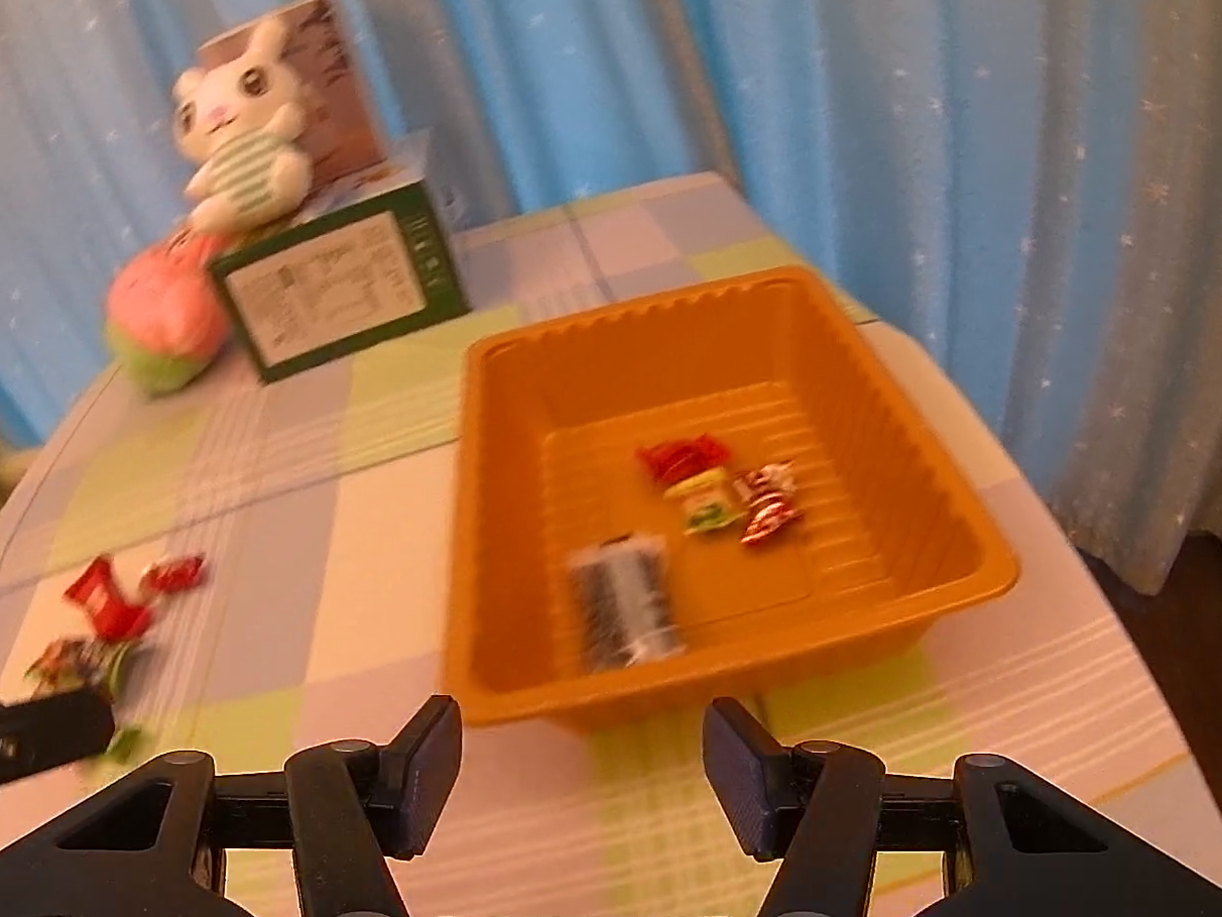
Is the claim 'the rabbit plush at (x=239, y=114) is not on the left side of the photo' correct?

no

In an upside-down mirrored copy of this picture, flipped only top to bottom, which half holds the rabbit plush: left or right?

left

